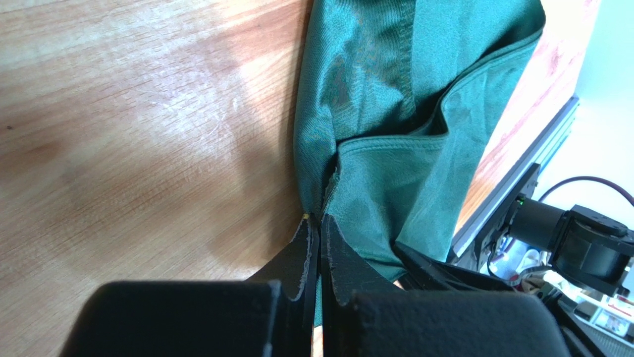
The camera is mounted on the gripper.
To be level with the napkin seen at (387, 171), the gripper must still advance 5.2 centimetres.
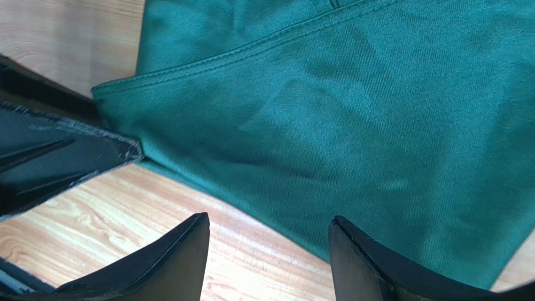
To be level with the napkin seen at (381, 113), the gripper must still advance 5.2 centimetres.
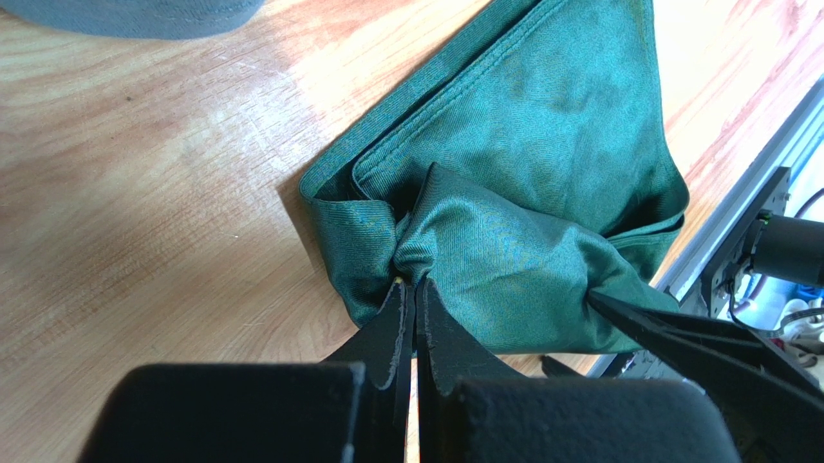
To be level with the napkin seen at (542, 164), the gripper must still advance 7.4 centimetres.
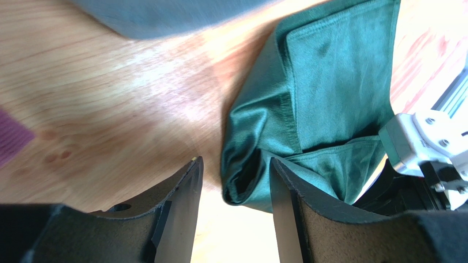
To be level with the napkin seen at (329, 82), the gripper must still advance 10.1 centimetres.
